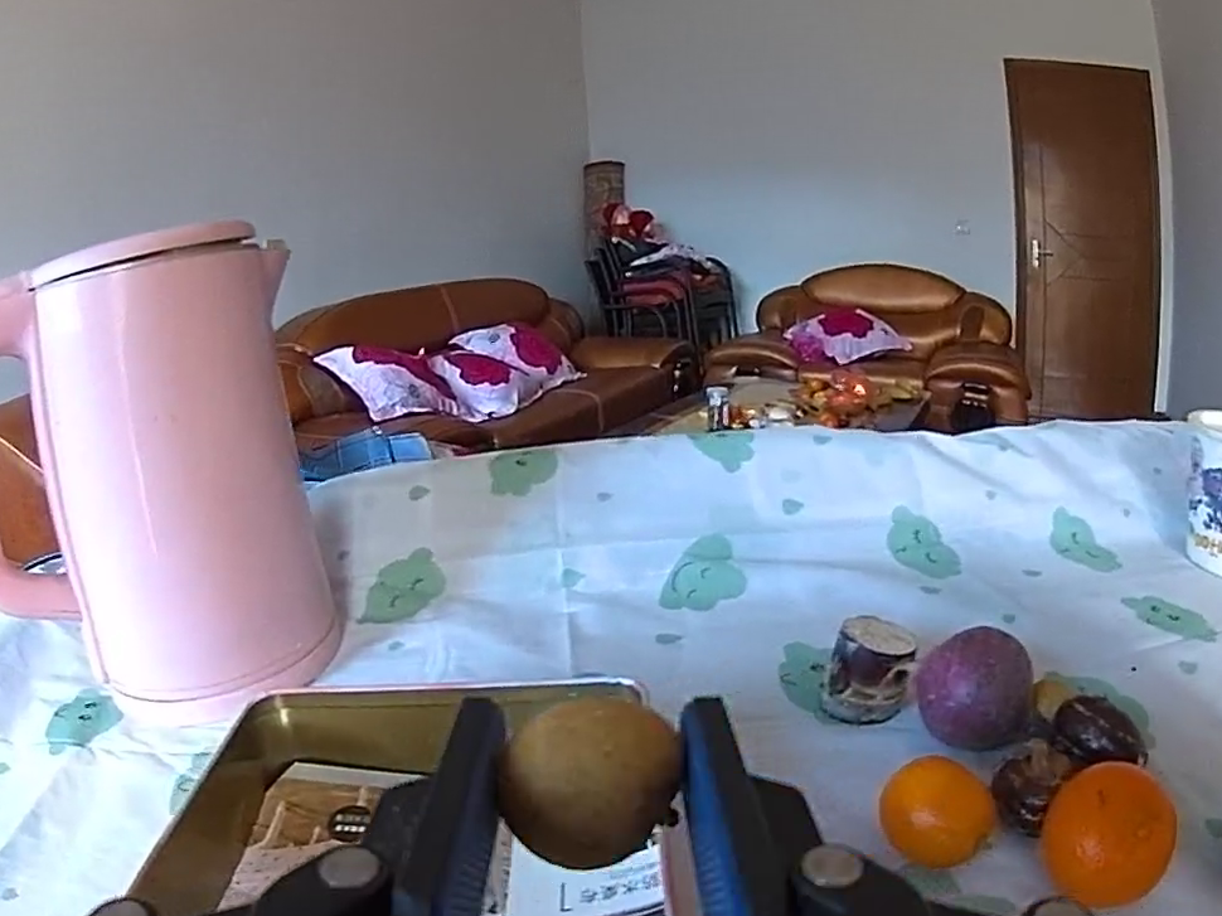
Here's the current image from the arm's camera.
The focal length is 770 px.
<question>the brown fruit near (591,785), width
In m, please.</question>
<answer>Approx. 0.024 meters.</answer>
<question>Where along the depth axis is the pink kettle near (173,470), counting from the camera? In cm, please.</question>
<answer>Approx. 30.8 centimeters.</answer>
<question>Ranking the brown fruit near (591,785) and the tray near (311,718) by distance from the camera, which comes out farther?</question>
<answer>The tray.</answer>
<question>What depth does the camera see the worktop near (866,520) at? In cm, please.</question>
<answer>Approx. 47.1 centimeters.</answer>
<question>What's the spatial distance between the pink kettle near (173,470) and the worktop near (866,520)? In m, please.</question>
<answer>Approx. 0.398 meters.</answer>
